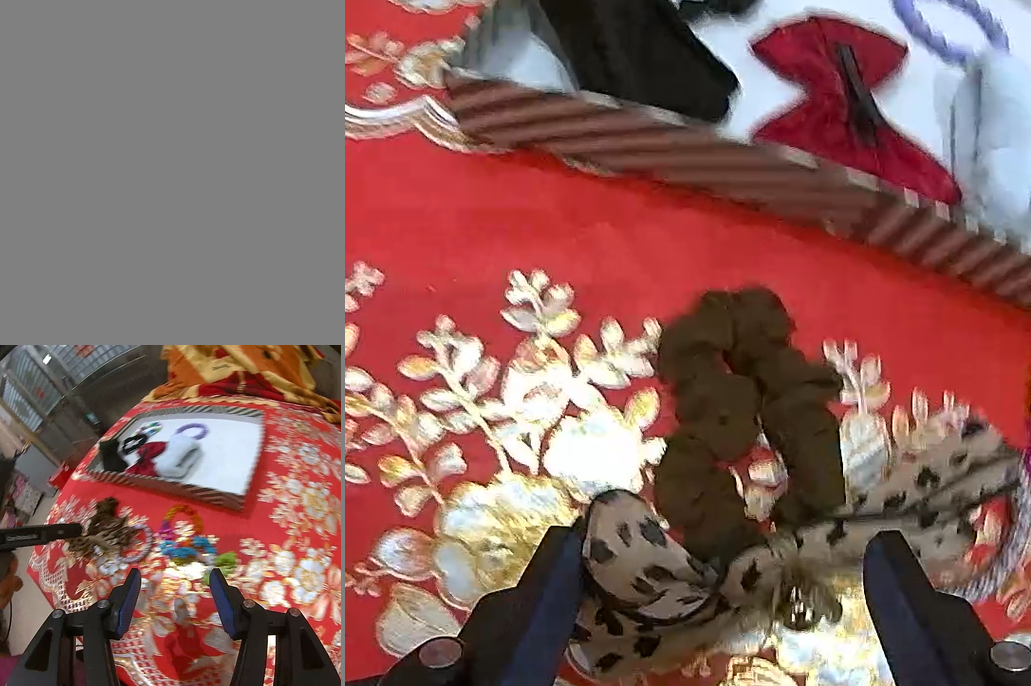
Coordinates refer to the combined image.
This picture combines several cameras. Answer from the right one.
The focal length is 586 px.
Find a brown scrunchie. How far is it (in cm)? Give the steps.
Location: (740, 419)
Edges: (679, 427), (836, 420)
Size in the image = √((836 - 679)² + (427 - 420)²) = 157 px
Real size ≈ 4.4 cm
Depth = focal length · real size / size in the image = 586 · 4.4 / 157 = 16.4 cm
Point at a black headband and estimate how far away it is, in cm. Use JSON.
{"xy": [626, 21], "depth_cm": 16.2}
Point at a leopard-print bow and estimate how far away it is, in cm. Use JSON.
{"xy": [654, 590], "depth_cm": 13.1}
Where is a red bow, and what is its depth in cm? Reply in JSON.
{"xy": [844, 87], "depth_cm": 19.3}
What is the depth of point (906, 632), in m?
0.090
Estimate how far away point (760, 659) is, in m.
0.165
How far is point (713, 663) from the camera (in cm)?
16.3
